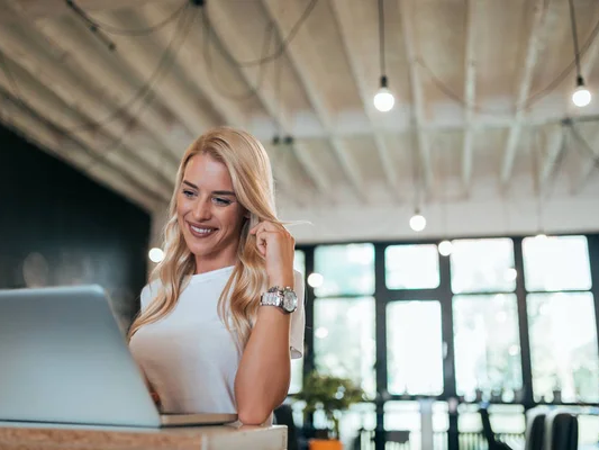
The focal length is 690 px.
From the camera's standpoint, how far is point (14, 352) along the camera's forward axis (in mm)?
678

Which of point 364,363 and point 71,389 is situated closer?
point 71,389

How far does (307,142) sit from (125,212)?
266cm

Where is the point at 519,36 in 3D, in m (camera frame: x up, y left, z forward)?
(1.56, -1.82, 5.71)

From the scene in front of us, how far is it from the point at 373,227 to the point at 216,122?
10.8 ft

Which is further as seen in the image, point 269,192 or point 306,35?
point 306,35

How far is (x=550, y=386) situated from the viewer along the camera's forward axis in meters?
8.81

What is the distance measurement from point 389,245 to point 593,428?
3.46 metres

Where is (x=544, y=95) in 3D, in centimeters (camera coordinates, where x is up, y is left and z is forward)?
(122, -231, 650)

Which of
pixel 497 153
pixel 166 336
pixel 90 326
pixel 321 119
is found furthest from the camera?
pixel 497 153

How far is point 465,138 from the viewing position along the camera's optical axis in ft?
23.7

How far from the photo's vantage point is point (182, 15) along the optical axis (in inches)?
199

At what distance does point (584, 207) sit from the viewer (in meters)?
9.04

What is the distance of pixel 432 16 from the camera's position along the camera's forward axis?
5.51 metres

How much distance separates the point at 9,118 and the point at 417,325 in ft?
18.7

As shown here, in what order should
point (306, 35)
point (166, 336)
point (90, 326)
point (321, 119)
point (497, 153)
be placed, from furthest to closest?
point (497, 153), point (321, 119), point (306, 35), point (166, 336), point (90, 326)

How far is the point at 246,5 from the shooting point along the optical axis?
526 centimetres

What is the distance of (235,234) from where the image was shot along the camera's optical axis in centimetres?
106

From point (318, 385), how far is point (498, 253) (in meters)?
3.31

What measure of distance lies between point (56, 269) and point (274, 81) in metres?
2.98

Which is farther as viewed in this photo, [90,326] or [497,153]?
[497,153]

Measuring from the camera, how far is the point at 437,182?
30.8 feet

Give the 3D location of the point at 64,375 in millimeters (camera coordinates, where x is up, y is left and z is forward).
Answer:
(-144, 226, 663)
